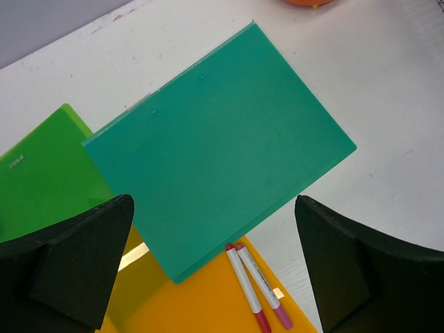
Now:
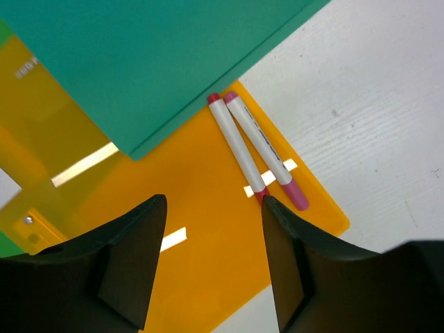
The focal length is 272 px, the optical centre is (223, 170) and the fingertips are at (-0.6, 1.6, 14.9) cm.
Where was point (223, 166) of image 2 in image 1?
[233, 294]
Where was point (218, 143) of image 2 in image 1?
[230, 276]
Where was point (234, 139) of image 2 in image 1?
[241, 275]
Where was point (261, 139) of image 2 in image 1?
[259, 276]
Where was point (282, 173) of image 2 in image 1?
[273, 300]
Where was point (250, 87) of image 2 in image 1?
[252, 240]
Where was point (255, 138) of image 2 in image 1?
[255, 275]
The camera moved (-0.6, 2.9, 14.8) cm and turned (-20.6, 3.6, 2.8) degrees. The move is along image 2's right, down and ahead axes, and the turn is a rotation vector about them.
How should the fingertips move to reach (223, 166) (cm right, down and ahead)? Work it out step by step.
Same point in image 1: (233, 294)
Lens distortion: small
With the camera's turn undone = (233, 294) rotated by (20.6, -3.6, -2.8) degrees = (219, 188)
Shift in y = 188 − 166 = 22 px
Pixels from centre = 188 − 170 = 18 px
Depth = (focal length × move down − pixels from centre × move ahead) ÷ shift = (272 × 2.9 − 18 × 14.8) ÷ 22 = (788.8 − 266.4) ÷ 22 = 522.4 ÷ 22 = 23.7 cm
Right of the camera = (x − centre x) × depth ÷ focal length = (223 − 223) × 23.7 ÷ 272 = 0.0 cm
Down from the camera = (y − centre y) × depth ÷ focal length = (166 − 170) × 23.7 ÷ 272 = -0.3 cm
Offset = (right, down, depth) − fingertips = (0.0, -0.3, 23.7) − (-0.6, 1.6, 14.9) = (0.6, -1.9, 8.8) cm
Between the fingers? no
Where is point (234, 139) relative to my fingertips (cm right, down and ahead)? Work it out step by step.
Same point in image 1: (241, 275)
Lens distortion: small
With the camera's turn undone = (241, 275) rotated by (20.6, -3.6, -2.8) degrees = (226, 172)
Shift in y = 172 − 139 = 33 px
Pixels from centre = 172 − 170 = 2 px
Depth = (focal length × move down − pixels from centre × move ahead) ÷ shift = (272 × 2.9 − 2 × 14.8) ÷ 33 = (788.8 − 29.6) ÷ 33 = 759.2 ÷ 33 = 23.0 cm
Right of the camera = (x − centre x) × depth ÷ focal length = (234 − 223) × 23.0 ÷ 272 = 0.9 cm
Down from the camera = (y − centre y) × depth ÷ focal length = (139 − 170) × 23.0 ÷ 272 = -2.6 cm
Offset = (right, down, depth) − fingertips = (0.9, -2.6, 23.0) − (-0.6, 1.6, 14.9) = (1.5, -4.2, 8.1) cm
Between the fingers? no
